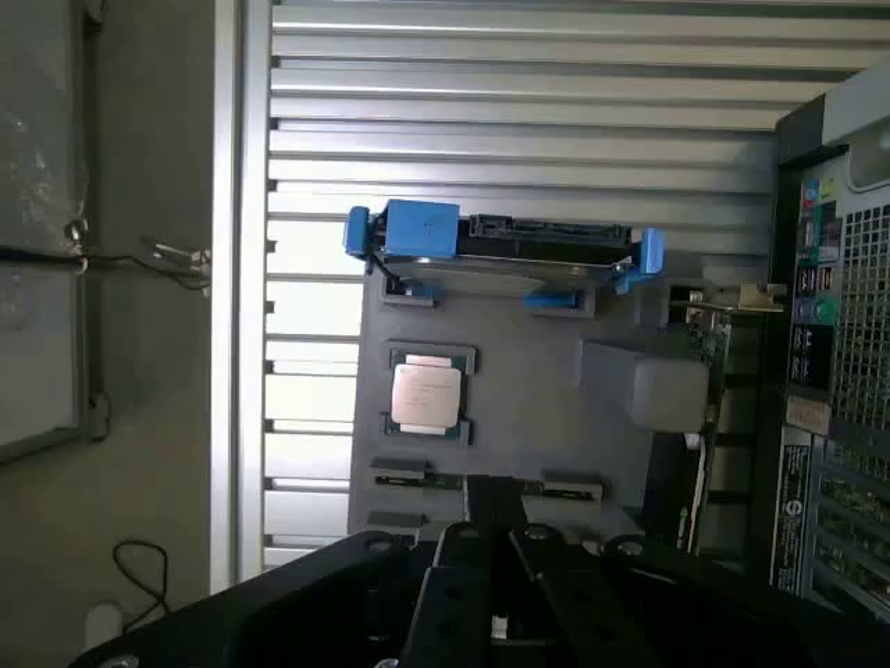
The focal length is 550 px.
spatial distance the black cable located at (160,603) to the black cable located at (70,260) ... 1044 mm
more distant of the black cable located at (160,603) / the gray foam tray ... The black cable
